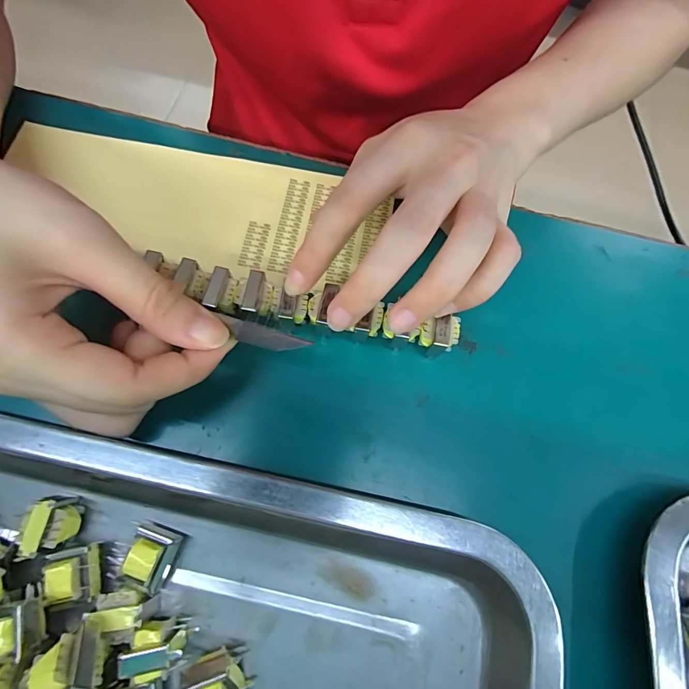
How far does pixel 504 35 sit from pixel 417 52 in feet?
0.160

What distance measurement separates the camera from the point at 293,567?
160 mm

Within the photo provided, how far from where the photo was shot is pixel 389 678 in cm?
14.8

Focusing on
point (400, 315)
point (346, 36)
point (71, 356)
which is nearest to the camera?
point (71, 356)

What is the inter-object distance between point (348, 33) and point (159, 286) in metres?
0.183

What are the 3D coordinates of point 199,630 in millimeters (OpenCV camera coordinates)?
(-57, 112, 150)

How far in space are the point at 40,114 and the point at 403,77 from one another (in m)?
0.216

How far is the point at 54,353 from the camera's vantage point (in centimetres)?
11.8

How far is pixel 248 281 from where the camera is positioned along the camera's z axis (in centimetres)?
17.5

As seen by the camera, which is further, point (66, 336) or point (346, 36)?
point (346, 36)

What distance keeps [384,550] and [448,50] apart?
0.262m

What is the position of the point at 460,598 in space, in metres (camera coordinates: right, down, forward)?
(0.047, 0.104, 0.157)

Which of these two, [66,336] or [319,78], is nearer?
[66,336]

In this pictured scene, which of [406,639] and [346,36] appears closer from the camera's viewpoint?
[406,639]

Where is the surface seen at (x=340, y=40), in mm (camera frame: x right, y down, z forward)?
(-2, -171, 215)

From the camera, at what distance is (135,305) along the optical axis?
0.135 m

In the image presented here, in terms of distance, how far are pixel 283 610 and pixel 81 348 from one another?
125 mm

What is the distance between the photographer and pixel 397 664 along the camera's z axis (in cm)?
15.0

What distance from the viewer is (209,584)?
154 mm

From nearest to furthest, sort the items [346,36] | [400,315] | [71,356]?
[71,356] < [400,315] < [346,36]

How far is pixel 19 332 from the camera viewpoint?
0.112 m

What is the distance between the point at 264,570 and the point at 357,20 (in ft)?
0.911

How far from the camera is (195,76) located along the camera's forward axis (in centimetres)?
116.9
